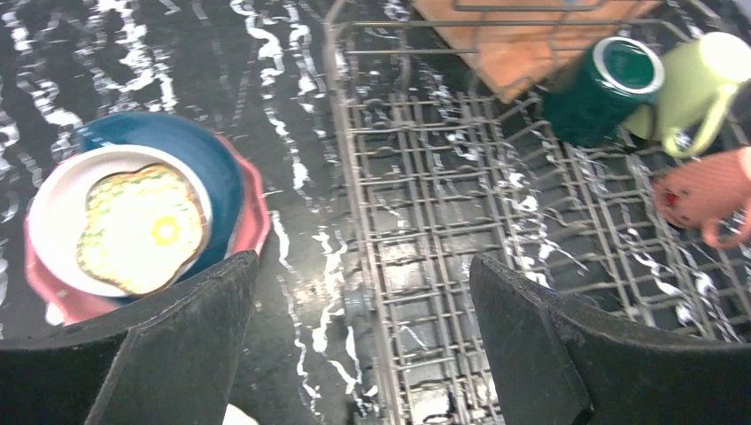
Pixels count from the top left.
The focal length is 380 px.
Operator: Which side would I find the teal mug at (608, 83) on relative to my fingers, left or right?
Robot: Right
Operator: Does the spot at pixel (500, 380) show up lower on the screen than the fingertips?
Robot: Yes
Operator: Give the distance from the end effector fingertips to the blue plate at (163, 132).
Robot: 10.7 in
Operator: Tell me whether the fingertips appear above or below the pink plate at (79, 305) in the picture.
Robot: Above
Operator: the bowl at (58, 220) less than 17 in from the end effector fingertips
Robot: Yes
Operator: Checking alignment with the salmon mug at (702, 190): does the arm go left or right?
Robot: Right
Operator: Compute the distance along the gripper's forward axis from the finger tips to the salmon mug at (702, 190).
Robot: 7.2 in
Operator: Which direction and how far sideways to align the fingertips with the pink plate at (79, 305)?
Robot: Left by 9.0 in
